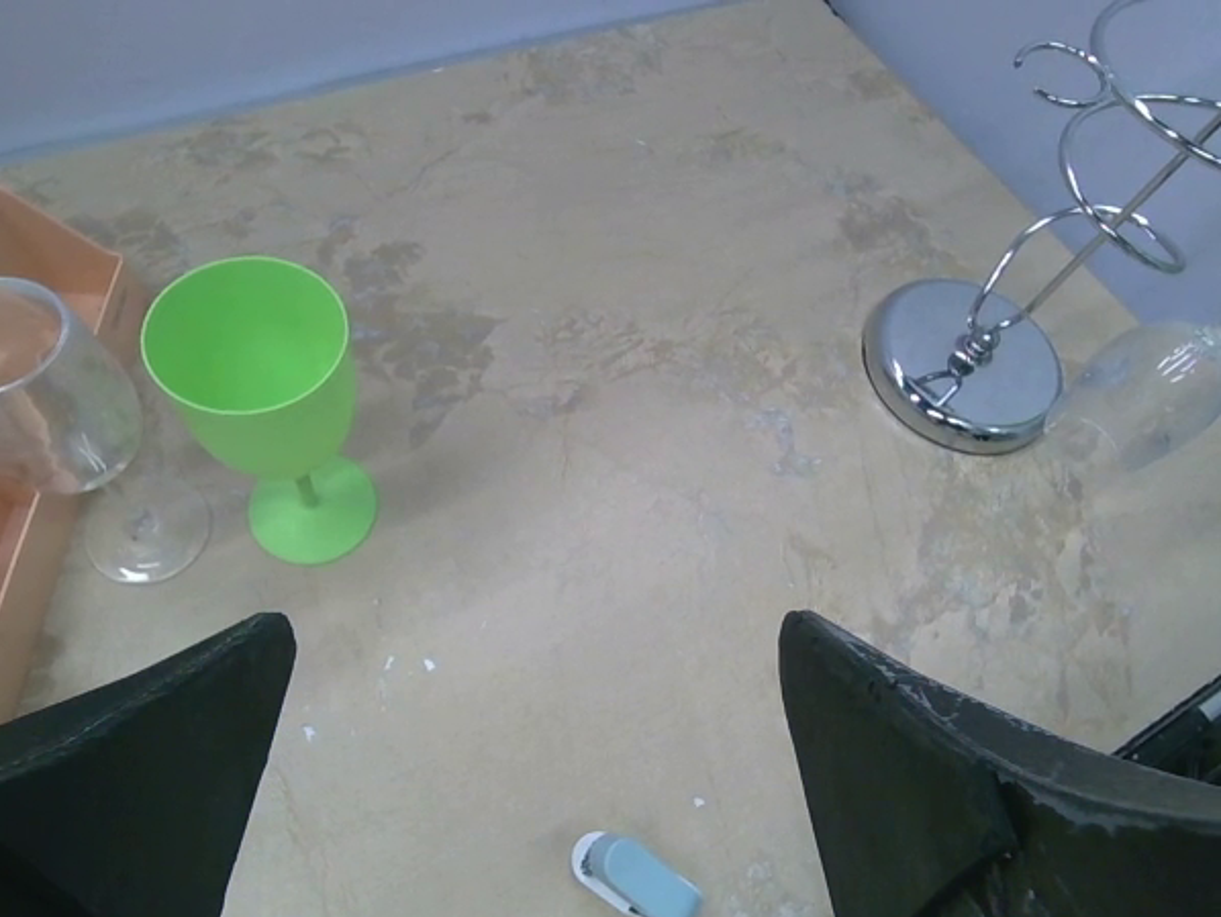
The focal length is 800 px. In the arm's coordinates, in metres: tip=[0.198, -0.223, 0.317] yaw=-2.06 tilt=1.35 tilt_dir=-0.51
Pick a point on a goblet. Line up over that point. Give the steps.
Goblet: at (252, 391)
Spot straight below the gripper: (492, 833)
Gap right in the image ≈ -0.131 m
Gap up in the image ≈ 0.189 m
Image right, in the arm's axes = (cos(yaw), sin(yaw)) = (cos(-2.06), sin(-2.06)) = (-0.470, -0.883)
Image up, in the arm's axes = (-sin(yaw), cos(yaw)) = (0.883, -0.470)
Move = gap right × image right + gap up × image up = -0.131 × (-0.470, -0.883) + 0.189 × (0.883, -0.470) = (0.228, 0.027) m
New position = tip + move = (0.198, -0.223) + (0.228, 0.027) = (0.426, -0.196) m
Length of the move = √(0.228² + 0.027²) = 0.230 m
Lined up before moving (within 0.02 m)? 0.230 ≥ 0.02, so no
